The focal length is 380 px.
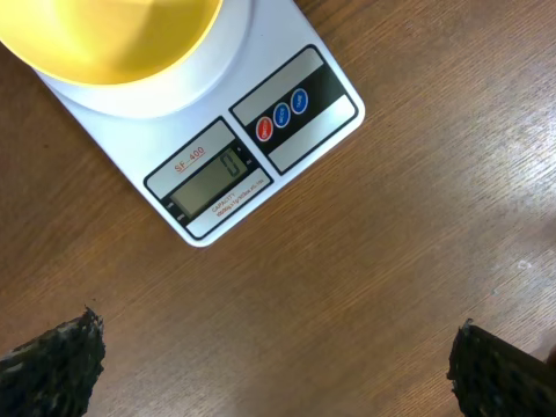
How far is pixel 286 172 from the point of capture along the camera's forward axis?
0.840ft

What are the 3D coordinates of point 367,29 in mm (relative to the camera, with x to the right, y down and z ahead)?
(62, -123, 257)

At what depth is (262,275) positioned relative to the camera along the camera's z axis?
0.929ft

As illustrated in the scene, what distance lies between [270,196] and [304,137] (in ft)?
0.151

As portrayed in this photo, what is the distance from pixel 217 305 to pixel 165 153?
0.392 feet

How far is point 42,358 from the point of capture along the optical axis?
2.85 inches

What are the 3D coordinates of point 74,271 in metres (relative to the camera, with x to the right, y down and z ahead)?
(-0.149, 0.046, 0.277)

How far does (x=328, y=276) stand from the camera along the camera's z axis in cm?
28.5

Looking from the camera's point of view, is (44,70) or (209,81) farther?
(209,81)

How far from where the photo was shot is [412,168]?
274mm

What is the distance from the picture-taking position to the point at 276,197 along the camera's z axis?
0.898 ft

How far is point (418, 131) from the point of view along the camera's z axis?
270 millimetres

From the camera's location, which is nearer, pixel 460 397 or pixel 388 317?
pixel 460 397

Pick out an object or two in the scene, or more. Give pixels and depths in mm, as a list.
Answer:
- bowl [99, 41]: 214 mm
- scale [203, 129]: 242 mm

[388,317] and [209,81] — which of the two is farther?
[388,317]

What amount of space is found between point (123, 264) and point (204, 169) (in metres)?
0.098

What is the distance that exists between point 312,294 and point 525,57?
0.232m

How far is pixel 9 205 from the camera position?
0.879 feet
